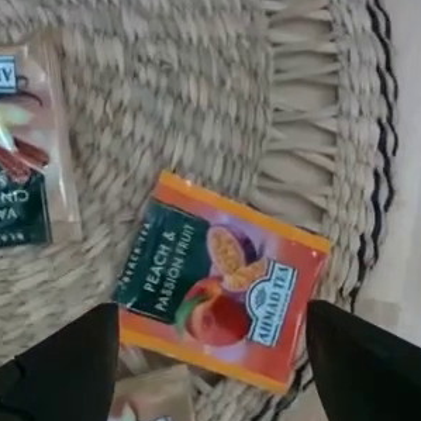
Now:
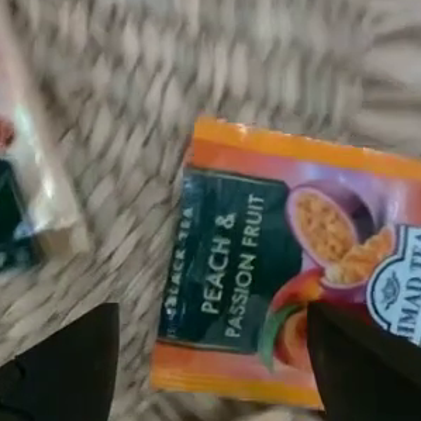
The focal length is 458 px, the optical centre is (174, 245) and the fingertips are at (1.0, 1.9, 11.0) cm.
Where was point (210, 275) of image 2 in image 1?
[154, 266]
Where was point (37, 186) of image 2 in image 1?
[57, 193]
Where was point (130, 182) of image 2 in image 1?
[111, 205]
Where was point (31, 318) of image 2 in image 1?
[29, 280]
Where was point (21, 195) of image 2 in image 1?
[46, 197]
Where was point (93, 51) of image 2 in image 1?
[104, 123]
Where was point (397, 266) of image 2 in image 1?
[266, 284]
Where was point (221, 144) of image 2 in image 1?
[175, 190]
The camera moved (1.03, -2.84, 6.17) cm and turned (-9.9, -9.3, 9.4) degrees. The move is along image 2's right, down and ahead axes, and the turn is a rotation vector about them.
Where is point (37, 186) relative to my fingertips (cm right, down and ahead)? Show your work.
Same point in image 1: (57, 193)
Lens distortion: small
Corrected for the turn = (57, 193) rotated by (9.9, 9.3, -9.4) degrees = (118, 128)
Disparity in x = 118 - 37 = 81 px
Pixels from centre = 118 - 174 = -56 px
Depth = (focal length * move right - pixels from centre * move ahead) / disparity = (458 * 1.03 - (-56) * 6.17) / 81 = (471.74 - (-345.52)) / 81 = 817.26 / 81 = 10.1 cm
Right of the camera = (x - centre x) * depth / focal length = (37 - 174) * 10.1 / 458 = -3.0 cm
Down from the camera = (y - centre y) * depth / focal length = (186 - 245) * 10.1 / 458 = -1.3 cm
Offset = (right, down, depth) - fingertips = (-3.0, -1.3, 10.1) - (1.0, 1.9, 11.0) = (-4.0, -3.2, -0.9) cm
If I closed now, would that point be between the fingertips? no
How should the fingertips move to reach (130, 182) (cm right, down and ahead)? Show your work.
Same point in image 1: (111, 205)
Lens distortion: small
Corrected for the turn = (111, 205) rotated by (9.9, 9.3, -9.4) degrees = (172, 129)
Disparity in y = 129 - 182 = -53 px
Pixels from centre = 129 - 245 = -116 px
Depth = (focal length * move down - pixels from centre * move ahead) / disparity = (458 * (-2.84) - (-116) * 6.17) / (-53) = (-1300.72 - (-715.72)) / (-53) = -585 / (-53) = 11.0 cm
Right of the camera = (x - centre x) * depth / focal length = (130 - 174) * 11.0 / 458 = -1.1 cm
Down from the camera = (y - centre y) * depth / focal length = (182 - 245) * 11.0 / 458 = -1.5 cm
Offset = (right, down, depth) - fingertips = (-1.1, -1.5, 11.0) - (1.0, 1.9, 11.0) = (-2.1, -3.4, 0.0) cm
If I closed now, would that point be between the fingertips? no
